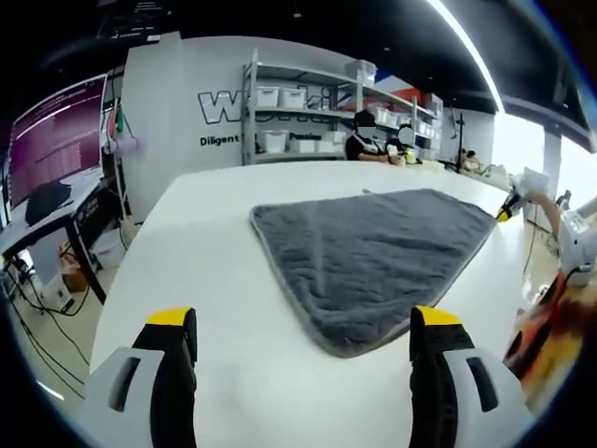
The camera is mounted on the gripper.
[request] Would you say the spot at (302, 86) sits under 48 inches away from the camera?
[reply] no
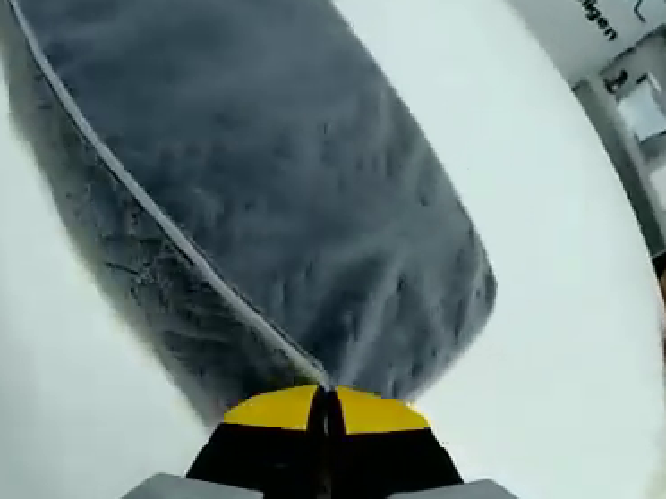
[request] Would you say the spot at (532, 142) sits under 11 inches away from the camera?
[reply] no
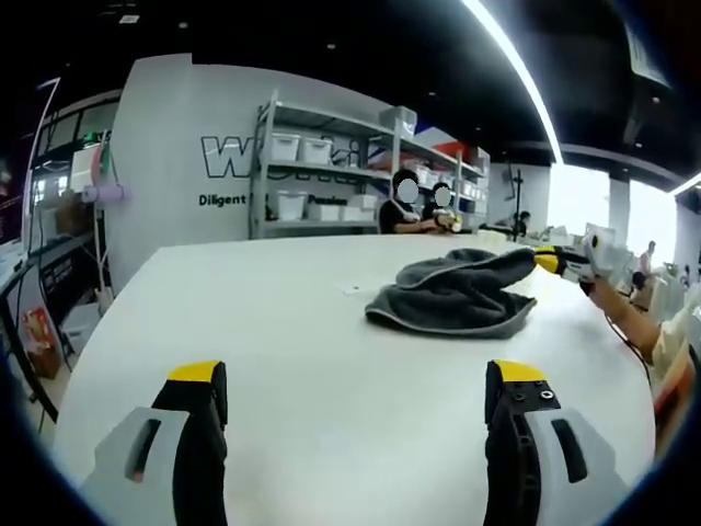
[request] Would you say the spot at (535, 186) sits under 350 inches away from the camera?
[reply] yes
